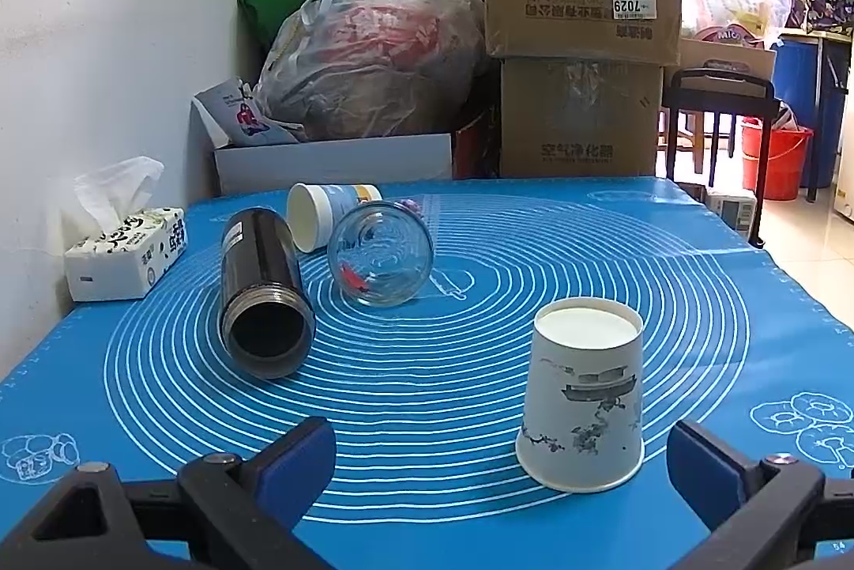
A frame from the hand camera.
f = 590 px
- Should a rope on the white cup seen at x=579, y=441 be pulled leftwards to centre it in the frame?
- Yes
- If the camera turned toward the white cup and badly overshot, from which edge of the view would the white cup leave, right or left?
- Left
